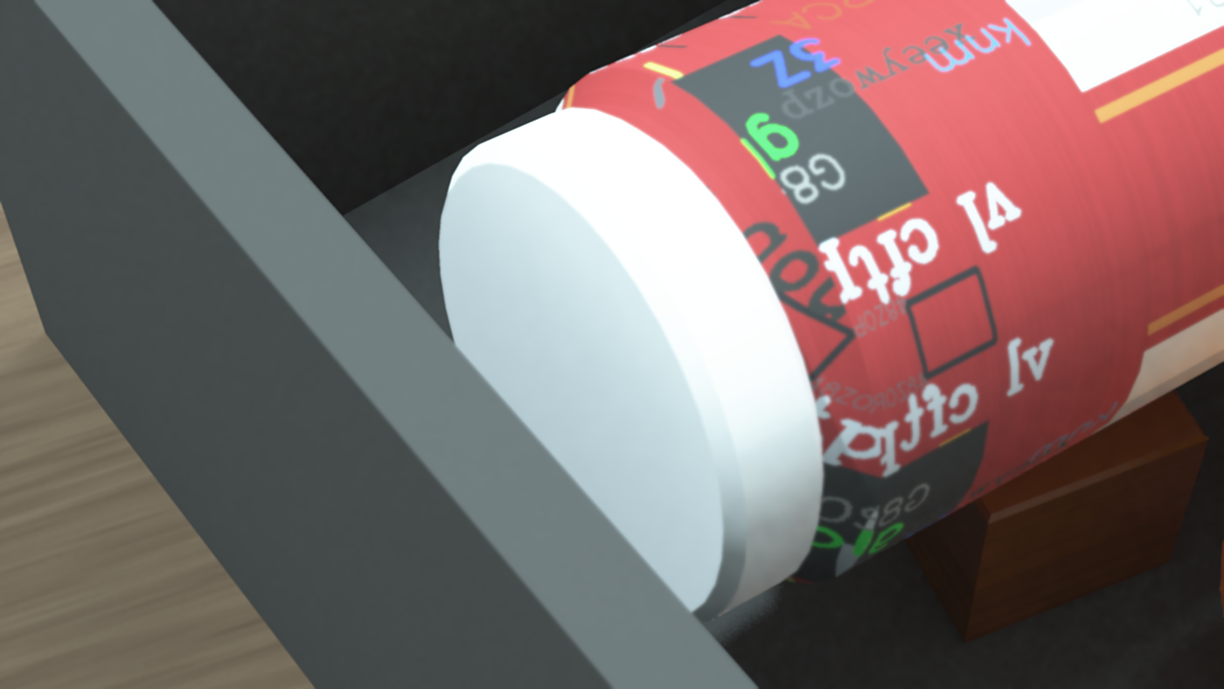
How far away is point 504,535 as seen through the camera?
25.7 cm

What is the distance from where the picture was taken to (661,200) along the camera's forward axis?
28.5cm

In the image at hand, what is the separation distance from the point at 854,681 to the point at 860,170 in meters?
0.12

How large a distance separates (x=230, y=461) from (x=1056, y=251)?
0.12 meters

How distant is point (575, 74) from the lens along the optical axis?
450 mm

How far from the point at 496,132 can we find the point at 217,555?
9.8 centimetres

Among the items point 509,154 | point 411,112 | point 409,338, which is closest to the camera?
point 409,338

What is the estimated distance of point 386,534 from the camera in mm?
293

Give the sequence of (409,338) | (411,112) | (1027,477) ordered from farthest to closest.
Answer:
(411,112) → (1027,477) → (409,338)

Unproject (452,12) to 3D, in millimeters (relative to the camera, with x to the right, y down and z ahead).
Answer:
(-27, -56, 416)

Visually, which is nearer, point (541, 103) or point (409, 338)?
point (409, 338)

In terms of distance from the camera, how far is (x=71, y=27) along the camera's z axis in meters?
0.30

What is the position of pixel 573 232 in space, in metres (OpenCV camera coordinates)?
(-0.005, -0.013, 0.289)

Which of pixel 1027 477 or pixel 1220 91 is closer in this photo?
pixel 1220 91

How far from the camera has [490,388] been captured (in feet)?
0.88

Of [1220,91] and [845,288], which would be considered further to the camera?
[1220,91]

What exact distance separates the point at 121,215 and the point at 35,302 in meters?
0.10

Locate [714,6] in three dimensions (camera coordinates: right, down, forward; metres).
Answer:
(0.019, -0.064, 0.463)

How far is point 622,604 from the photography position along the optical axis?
252 mm

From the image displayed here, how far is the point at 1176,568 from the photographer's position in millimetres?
389

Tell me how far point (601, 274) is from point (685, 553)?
37 millimetres

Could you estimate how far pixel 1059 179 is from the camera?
299 millimetres

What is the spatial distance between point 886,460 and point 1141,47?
0.207ft
